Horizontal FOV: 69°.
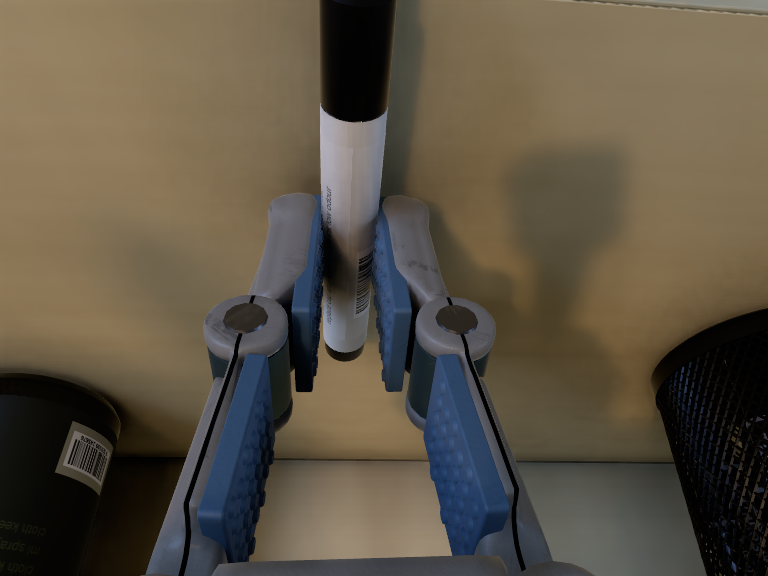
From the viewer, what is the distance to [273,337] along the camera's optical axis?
0.321 feet

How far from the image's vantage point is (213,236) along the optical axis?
6.41 inches

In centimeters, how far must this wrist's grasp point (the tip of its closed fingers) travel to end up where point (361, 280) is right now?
1.2

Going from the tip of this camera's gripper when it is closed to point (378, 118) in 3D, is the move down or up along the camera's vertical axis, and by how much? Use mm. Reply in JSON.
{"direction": "up", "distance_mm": 29}

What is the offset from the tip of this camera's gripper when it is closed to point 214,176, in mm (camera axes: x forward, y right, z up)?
(9, -35, 24)

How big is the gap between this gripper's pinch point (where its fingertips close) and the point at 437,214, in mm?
36

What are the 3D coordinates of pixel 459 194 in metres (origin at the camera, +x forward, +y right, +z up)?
(0.152, 0.020, 0.025)

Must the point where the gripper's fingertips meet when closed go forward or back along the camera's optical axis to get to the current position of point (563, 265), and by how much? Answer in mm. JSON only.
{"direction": "forward", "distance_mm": 40}

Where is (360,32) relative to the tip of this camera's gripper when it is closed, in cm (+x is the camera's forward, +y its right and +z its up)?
(-4.1, 0.4, 3.9)

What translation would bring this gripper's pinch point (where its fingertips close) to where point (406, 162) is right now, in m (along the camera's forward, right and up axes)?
(0.007, 0.014, 0.027)

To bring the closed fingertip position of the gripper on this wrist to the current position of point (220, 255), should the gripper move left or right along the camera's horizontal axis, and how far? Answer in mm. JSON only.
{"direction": "left", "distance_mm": 41}

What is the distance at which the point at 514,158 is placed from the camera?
14.3cm

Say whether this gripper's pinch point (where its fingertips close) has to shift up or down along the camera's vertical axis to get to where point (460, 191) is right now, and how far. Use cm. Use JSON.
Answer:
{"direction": "up", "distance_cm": 2.1}

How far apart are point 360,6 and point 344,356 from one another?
0.354 ft

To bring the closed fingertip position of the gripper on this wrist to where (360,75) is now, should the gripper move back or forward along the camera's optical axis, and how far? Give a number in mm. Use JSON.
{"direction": "back", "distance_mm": 35}

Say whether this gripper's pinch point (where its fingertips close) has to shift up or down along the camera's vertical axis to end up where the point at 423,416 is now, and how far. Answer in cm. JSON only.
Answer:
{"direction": "down", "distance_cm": 3.0}

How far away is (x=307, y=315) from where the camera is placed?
0.348ft

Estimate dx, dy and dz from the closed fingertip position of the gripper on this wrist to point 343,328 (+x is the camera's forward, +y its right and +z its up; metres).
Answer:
(0.027, -0.003, -0.016)
